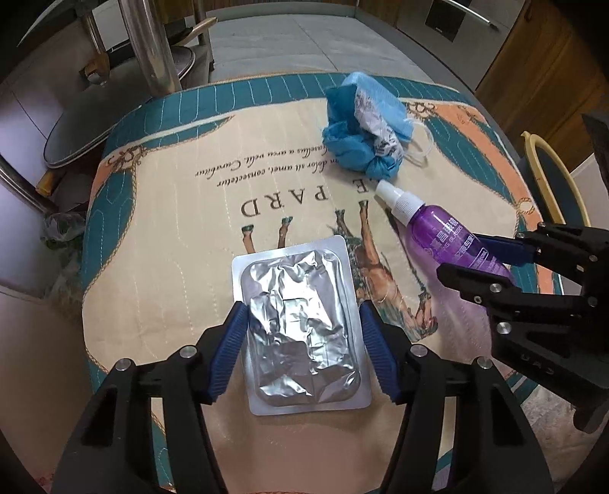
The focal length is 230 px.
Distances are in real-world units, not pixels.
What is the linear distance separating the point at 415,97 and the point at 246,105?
20.1 cm

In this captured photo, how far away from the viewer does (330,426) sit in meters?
0.113

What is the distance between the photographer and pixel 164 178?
0.161 metres

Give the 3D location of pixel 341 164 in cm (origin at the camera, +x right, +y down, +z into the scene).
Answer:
(3.0, -6.4, 16.6)

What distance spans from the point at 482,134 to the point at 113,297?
426mm

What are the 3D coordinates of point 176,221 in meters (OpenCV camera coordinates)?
(-0.090, -0.020, 0.150)

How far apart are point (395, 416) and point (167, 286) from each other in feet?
0.569

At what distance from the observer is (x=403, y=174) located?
18.0 cm

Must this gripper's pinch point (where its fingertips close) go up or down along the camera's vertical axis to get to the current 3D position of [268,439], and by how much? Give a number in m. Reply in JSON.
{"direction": "down", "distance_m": 0.082}

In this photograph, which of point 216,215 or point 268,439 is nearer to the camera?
point 268,439

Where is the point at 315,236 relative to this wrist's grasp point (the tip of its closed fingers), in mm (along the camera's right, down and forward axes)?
(9, -43, 24)

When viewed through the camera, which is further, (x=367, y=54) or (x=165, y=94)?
(x=367, y=54)

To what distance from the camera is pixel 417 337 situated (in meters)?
0.136

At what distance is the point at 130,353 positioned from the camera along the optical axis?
11.6 cm

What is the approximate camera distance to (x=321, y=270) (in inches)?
4.84

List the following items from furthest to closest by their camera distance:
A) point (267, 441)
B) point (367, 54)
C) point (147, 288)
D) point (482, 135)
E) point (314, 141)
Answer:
point (367, 54) → point (482, 135) → point (314, 141) → point (147, 288) → point (267, 441)

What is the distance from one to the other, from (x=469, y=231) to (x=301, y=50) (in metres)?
0.909

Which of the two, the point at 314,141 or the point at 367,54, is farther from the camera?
the point at 367,54

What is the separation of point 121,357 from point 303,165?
0.198 metres

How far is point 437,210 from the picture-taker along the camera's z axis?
0.137 metres

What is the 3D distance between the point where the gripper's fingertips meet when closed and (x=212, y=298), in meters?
0.055

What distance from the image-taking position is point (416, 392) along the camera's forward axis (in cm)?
5.5

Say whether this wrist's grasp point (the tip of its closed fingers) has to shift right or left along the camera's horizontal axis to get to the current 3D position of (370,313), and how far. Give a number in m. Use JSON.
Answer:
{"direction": "right", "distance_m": 0.032}

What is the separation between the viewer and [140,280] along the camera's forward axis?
5.27 inches

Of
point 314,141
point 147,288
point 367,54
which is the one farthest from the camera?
point 367,54

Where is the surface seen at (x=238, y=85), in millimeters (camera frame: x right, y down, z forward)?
(-67, -175, 199)

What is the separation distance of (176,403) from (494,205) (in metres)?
0.284
